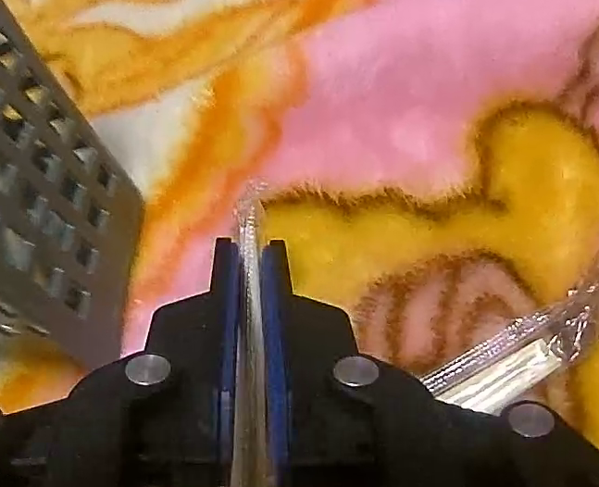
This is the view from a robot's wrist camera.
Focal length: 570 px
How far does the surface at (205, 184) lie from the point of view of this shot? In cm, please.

19 centimetres from the camera.

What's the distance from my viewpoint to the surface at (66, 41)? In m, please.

The surface at (66, 41) sits about 0.27 metres away.

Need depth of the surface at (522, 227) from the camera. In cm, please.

I'd say 15 centimetres.

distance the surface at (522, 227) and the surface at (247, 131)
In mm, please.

My estimate is 97 millimetres.

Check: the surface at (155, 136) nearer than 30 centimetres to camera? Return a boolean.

True

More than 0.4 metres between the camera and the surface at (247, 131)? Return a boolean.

False

